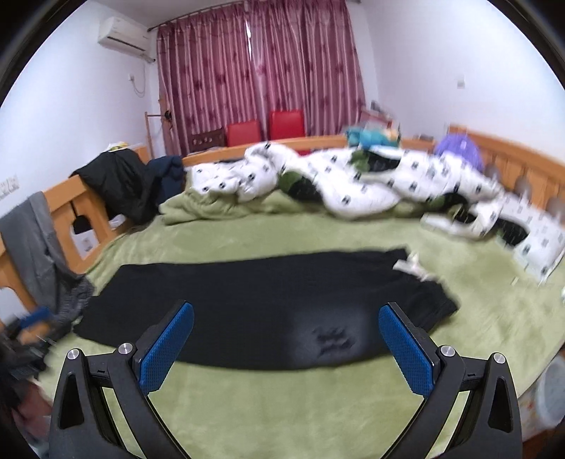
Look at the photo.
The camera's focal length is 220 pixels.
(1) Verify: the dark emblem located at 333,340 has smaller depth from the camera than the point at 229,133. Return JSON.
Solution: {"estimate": true}
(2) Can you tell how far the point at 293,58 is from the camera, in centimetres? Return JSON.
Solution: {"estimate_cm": 175.3}
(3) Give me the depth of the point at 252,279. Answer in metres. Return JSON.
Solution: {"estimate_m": 0.531}
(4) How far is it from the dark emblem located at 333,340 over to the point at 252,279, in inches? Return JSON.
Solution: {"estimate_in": 10.3}
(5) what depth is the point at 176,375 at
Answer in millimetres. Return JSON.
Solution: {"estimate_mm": 307}
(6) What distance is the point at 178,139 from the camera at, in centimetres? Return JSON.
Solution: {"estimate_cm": 211.2}
